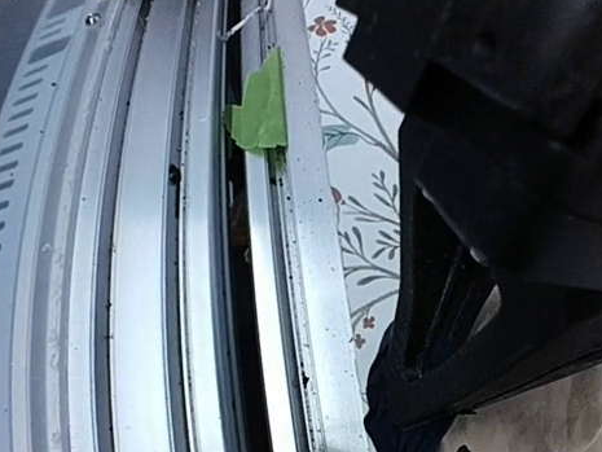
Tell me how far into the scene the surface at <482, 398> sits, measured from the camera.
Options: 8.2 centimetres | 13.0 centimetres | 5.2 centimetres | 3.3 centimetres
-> 8.2 centimetres
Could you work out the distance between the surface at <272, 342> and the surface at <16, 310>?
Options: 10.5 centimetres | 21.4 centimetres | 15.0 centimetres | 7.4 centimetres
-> 10.5 centimetres
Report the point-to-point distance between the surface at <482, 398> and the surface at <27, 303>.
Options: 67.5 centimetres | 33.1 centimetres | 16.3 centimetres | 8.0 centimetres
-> 16.3 centimetres
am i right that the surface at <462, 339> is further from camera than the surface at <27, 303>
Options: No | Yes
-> No
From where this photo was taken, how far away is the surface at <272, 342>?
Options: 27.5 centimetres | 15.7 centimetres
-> 15.7 centimetres
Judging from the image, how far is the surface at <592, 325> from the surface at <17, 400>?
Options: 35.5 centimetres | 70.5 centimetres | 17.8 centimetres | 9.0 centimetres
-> 17.8 centimetres
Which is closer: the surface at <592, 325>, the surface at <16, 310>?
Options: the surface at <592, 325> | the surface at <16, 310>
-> the surface at <592, 325>
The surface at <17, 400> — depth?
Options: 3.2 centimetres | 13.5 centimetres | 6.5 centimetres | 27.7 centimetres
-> 13.5 centimetres
